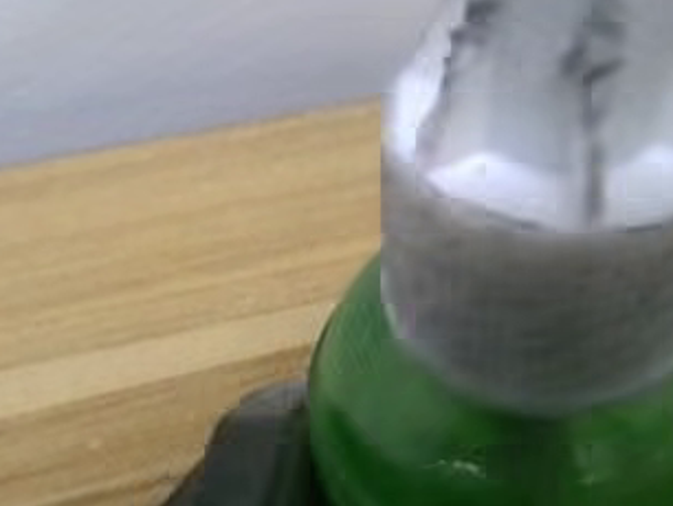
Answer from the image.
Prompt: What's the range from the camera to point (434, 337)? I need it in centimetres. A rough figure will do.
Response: ~6 centimetres

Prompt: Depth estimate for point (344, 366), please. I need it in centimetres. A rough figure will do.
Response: ~7 centimetres

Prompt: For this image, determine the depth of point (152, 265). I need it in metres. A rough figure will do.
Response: ~0.13 metres

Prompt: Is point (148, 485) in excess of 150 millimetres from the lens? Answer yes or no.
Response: no

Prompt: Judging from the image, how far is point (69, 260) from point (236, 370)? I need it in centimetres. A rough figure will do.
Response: ~4 centimetres

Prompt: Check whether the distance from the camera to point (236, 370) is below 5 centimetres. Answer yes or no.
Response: no

